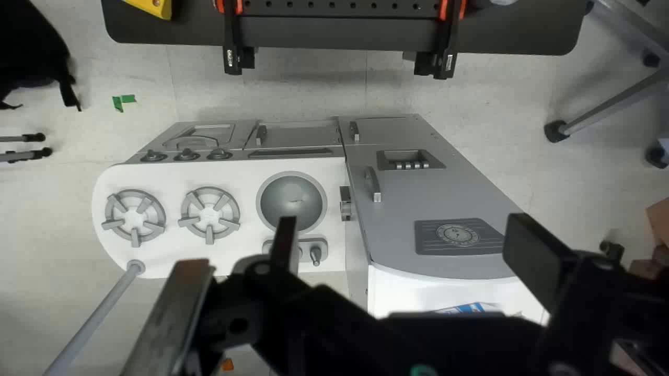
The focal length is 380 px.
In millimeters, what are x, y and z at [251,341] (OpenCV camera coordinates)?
(-25, 46, 115)

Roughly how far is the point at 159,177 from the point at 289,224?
80.8 cm

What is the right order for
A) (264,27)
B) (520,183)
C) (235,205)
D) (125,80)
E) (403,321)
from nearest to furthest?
(403,321) < (264,27) < (235,205) < (125,80) < (520,183)

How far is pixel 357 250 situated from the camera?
63.7 centimetres

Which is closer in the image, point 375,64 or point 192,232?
point 192,232

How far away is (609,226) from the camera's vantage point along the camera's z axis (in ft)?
4.874

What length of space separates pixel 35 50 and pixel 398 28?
46.41 inches

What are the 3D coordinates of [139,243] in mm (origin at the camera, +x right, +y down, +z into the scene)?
(-457, 130, 901)

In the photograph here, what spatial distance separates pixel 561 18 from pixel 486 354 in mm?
546

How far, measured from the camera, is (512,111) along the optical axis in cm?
129.7

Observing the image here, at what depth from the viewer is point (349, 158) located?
85.4 cm

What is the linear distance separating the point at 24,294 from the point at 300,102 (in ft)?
4.541

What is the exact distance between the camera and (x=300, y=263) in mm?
955

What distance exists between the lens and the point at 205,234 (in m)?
0.908

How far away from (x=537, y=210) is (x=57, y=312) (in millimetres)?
1979

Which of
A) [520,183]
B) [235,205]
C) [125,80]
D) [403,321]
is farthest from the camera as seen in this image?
[520,183]

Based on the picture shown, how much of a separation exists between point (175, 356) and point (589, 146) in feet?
5.213

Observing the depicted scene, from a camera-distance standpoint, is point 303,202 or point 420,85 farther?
point 420,85

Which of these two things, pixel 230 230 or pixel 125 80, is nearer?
pixel 230 230

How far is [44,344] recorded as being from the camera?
5.517 ft

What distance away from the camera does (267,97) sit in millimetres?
1257

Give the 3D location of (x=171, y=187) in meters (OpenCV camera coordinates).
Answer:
(-0.369, -0.002, 0.871)

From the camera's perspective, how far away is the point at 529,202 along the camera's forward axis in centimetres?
143.8
